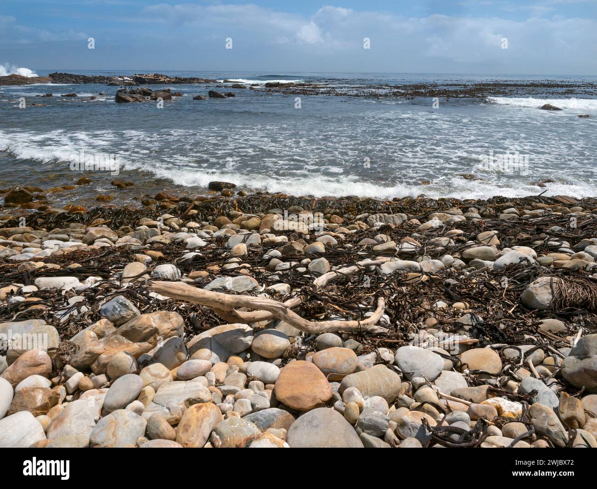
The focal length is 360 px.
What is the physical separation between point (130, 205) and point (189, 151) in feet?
16.6

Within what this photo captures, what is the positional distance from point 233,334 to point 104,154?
11.4m

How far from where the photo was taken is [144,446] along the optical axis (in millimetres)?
1944

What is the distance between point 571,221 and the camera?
5.83m

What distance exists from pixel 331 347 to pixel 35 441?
76.0 inches

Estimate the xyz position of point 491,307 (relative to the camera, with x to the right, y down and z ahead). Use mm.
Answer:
(1824, 594, 3369)

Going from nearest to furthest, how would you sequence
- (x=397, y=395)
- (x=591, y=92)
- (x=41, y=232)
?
(x=397, y=395)
(x=41, y=232)
(x=591, y=92)

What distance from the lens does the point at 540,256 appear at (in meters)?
4.42

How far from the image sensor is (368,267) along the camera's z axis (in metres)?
4.04

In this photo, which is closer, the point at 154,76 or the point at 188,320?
the point at 188,320

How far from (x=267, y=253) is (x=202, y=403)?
2.59 metres

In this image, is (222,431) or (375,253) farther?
(375,253)

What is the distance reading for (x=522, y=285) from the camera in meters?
3.65

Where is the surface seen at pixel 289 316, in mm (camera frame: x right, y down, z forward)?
(-72, 579, 2881)

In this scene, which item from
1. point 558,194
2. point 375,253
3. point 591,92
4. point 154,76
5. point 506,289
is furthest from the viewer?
point 154,76

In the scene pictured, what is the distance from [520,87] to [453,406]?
64323 mm

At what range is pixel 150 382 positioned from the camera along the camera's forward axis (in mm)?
2484

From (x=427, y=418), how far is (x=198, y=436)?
1.35 metres

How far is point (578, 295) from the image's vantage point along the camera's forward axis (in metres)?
3.29

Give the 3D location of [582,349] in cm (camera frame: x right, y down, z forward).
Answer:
(197, 73, 247)

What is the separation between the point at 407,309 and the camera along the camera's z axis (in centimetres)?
335

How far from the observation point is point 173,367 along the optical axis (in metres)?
2.71

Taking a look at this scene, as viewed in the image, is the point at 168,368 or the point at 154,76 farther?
the point at 154,76
